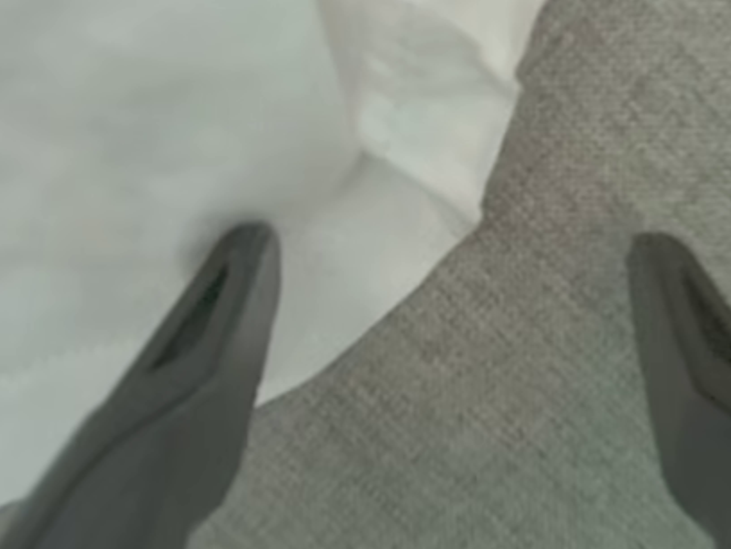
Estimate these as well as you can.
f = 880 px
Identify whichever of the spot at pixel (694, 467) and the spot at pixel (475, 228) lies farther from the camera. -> The spot at pixel (475, 228)
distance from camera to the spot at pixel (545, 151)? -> 0.114 metres
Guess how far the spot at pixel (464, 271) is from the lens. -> 0.118 metres
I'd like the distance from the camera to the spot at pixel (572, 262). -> 0.116 metres
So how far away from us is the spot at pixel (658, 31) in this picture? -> 0.109 metres
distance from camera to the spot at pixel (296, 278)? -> 0.112 metres
